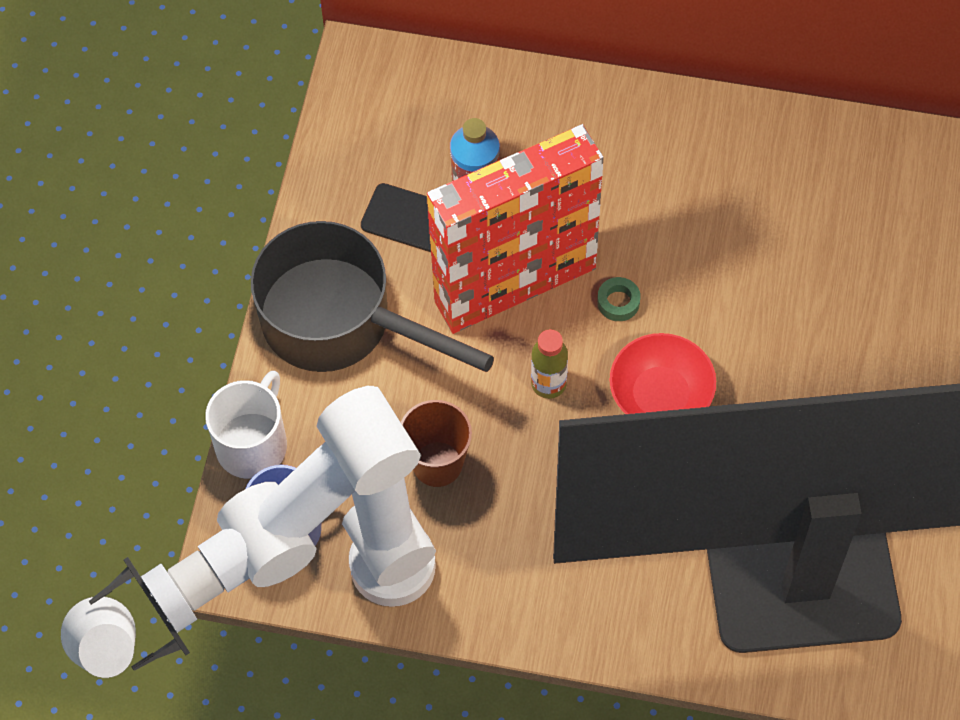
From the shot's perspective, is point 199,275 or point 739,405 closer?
point 739,405

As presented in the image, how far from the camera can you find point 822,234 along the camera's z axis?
2.89 m

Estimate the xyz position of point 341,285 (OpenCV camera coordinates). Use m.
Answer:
(-0.180, -0.097, 2.862)

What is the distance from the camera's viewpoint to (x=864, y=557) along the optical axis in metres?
2.68

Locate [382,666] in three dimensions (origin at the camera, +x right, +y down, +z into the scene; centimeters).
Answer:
(-15.8, 49.6, 356.3)

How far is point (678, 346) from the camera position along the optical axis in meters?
2.79

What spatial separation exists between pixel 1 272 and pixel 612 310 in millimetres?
1479

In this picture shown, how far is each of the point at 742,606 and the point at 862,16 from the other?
30.76 inches

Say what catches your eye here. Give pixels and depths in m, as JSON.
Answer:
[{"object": "pot", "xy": [333, 300], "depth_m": 2.852}, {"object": "box", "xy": [515, 228], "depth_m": 2.669}]

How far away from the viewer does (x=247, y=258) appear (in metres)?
3.90

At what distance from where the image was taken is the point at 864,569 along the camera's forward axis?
105.20 inches

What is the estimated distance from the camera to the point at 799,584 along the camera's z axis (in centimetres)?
259.9

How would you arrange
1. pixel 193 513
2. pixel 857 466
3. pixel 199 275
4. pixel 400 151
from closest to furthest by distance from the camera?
1. pixel 857 466
2. pixel 193 513
3. pixel 400 151
4. pixel 199 275

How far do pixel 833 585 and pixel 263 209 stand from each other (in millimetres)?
1646

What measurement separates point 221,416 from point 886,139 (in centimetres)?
96.3

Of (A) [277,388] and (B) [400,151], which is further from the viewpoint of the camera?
(B) [400,151]

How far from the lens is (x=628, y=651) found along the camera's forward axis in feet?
8.66

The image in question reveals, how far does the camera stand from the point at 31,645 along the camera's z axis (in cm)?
358.7
